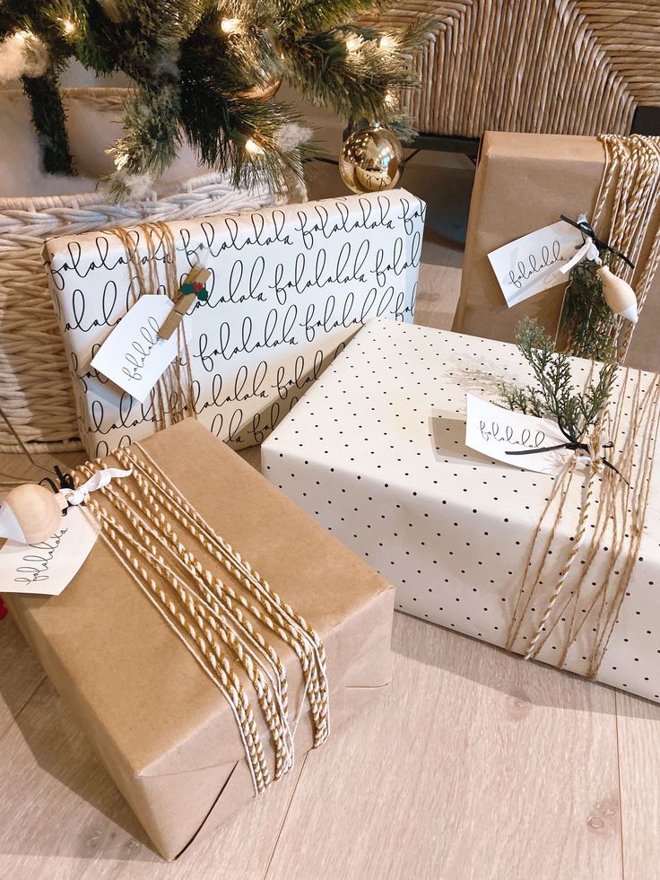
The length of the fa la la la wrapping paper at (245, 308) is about 37.8 cm.
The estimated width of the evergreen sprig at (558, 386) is 9.2 cm.
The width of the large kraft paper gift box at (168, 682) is 24.3 cm.
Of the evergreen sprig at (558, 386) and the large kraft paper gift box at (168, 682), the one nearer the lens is the large kraft paper gift box.
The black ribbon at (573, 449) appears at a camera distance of 84.1 cm.
